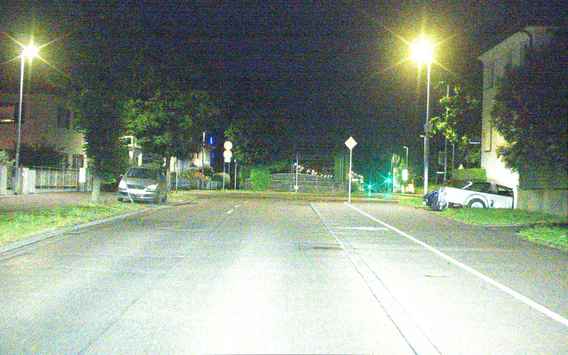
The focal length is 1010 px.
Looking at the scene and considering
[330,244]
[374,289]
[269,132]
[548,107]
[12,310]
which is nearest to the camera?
[12,310]

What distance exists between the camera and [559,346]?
346 inches

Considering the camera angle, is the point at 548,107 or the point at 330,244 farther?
the point at 548,107

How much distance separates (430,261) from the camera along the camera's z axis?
1670 cm

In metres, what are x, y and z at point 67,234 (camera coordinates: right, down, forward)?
(-4.31, 1.21, 20.28)

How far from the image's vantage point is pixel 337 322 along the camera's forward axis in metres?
10.2

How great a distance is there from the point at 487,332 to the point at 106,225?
16369mm

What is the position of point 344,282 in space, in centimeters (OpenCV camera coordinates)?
(85, 147, 1384)

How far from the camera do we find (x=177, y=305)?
442 inches

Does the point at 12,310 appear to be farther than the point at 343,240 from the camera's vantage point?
No

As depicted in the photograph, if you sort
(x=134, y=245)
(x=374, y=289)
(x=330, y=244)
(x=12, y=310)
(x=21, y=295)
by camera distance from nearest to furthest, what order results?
(x=12, y=310) → (x=21, y=295) → (x=374, y=289) → (x=134, y=245) → (x=330, y=244)

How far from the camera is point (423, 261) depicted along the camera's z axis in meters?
16.8

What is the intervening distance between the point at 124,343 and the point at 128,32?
21.0 metres

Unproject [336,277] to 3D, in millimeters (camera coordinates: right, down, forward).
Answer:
(770, 1461, 14310)

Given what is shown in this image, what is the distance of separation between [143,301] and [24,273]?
122 inches

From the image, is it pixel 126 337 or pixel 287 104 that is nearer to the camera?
pixel 126 337

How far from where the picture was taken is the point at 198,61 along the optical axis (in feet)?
186

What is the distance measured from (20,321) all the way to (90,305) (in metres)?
1.33

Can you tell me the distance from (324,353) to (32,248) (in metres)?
10.2

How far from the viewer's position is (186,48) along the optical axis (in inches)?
2289

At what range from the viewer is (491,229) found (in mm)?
25856

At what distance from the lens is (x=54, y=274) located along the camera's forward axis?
13.8m

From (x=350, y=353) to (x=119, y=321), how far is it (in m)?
2.57
